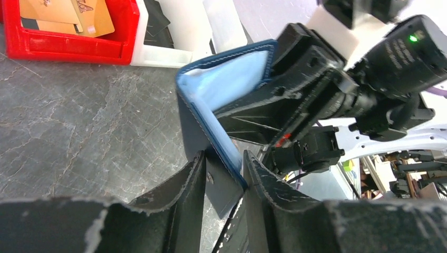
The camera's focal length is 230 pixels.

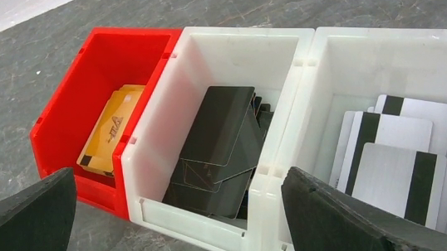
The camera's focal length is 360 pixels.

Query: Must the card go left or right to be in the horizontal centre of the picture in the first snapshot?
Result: Right.
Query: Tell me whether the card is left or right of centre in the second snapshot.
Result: Right.
